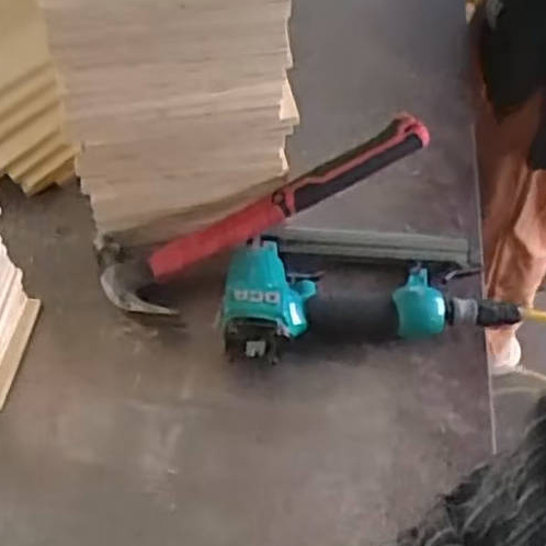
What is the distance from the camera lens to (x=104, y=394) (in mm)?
689

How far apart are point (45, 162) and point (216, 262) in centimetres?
20.4

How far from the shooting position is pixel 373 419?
2.229 feet

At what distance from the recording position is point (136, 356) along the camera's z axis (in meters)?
0.713

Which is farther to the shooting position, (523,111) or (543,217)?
(543,217)

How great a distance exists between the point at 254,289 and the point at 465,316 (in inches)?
7.56

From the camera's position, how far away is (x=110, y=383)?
0.697 m

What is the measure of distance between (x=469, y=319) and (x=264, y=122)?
25.3 cm

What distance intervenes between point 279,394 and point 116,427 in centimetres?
14.0

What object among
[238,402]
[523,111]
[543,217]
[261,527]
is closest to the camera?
[261,527]

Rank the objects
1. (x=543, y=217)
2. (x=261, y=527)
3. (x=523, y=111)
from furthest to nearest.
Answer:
1. (x=543, y=217)
2. (x=523, y=111)
3. (x=261, y=527)

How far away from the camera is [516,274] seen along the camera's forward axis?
1.312 m

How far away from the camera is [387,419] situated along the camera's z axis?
68.0 centimetres

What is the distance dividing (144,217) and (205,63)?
17.9cm

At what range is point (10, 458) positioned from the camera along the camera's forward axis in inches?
26.06

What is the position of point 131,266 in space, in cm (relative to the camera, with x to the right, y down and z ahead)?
(-13.3, -0.5, 75.5)

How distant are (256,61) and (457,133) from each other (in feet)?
1.003

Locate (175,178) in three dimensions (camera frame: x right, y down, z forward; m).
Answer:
(-0.089, -0.086, 0.744)

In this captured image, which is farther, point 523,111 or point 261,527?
point 523,111

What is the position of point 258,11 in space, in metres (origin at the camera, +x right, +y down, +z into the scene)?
(-0.011, -0.201, 0.631)

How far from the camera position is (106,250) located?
30.03 inches

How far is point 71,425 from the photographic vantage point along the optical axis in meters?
0.672

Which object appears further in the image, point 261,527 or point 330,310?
point 330,310
